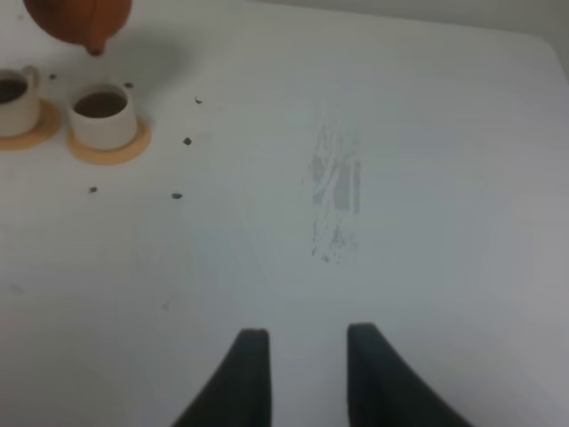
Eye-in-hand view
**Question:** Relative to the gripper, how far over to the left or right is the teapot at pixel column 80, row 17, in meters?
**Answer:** Left 0.147 m

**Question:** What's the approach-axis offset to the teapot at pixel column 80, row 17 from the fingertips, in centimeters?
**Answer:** 34.2 cm

